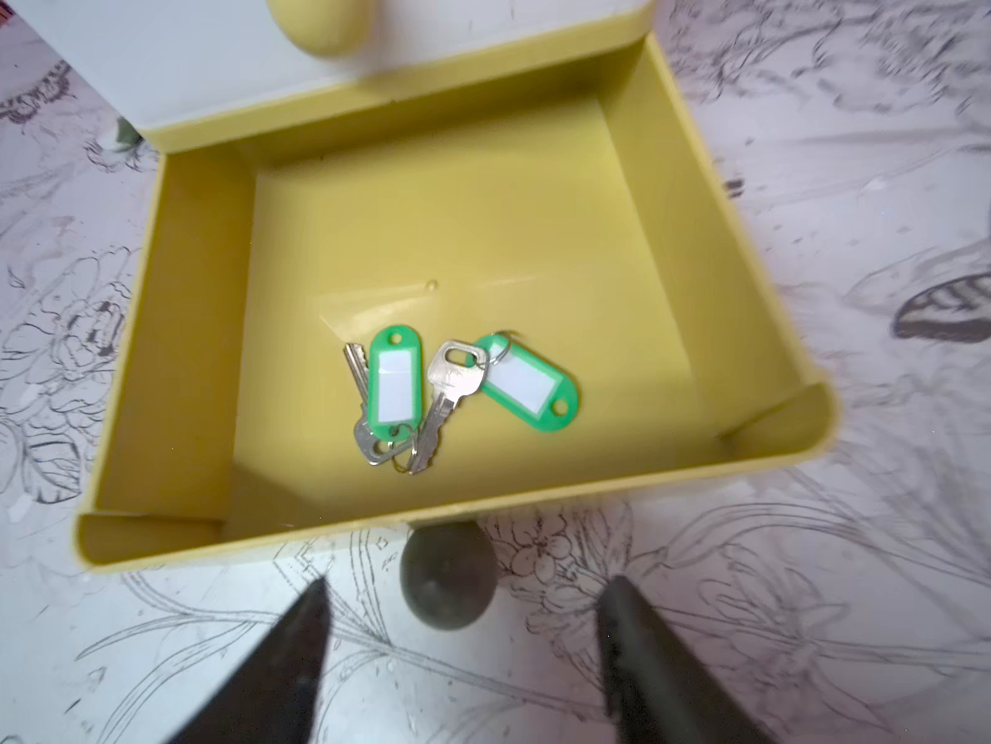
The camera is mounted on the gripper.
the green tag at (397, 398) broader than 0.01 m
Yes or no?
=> Yes.
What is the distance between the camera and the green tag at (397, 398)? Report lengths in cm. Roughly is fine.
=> Approximately 17 cm.
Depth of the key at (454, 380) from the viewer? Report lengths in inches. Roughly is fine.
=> It's roughly 7 in from the lens.
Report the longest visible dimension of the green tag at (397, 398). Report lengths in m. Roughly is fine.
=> I'd guess 0.05 m.
